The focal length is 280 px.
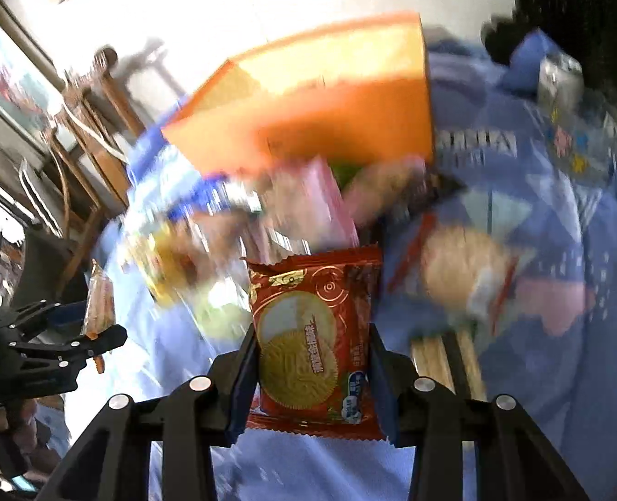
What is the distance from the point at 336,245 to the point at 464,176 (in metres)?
0.161

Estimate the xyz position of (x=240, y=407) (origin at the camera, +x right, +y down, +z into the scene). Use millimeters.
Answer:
(-20, 45, 71)

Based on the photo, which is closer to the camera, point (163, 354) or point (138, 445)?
point (138, 445)

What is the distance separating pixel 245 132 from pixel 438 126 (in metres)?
0.230

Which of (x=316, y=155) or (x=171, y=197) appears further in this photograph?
(x=171, y=197)

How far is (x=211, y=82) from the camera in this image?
1.255ft

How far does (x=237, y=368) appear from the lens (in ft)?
0.265

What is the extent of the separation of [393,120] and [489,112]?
16.2 cm

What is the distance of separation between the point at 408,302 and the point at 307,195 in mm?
121

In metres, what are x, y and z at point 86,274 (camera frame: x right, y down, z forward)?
(-0.818, 0.081, 0.802)

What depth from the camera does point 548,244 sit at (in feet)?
0.614

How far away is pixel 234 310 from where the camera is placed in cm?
23.1

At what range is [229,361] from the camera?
0.086 m

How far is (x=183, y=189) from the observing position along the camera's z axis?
0.438m

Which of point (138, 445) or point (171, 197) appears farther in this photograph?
point (171, 197)

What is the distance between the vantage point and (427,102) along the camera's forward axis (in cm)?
20.0

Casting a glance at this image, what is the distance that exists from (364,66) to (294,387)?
44.9cm

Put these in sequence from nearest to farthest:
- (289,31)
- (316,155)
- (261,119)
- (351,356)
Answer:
1. (351,356)
2. (261,119)
3. (316,155)
4. (289,31)

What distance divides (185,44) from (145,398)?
0.658m

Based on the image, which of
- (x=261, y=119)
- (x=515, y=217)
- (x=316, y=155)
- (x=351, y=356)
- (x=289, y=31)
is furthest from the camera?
(x=289, y=31)

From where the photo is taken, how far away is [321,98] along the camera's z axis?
0.230m

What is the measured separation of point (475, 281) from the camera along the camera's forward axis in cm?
18.4

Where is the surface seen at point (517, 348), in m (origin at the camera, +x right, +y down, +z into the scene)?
(0.160, 0.074, 0.164)
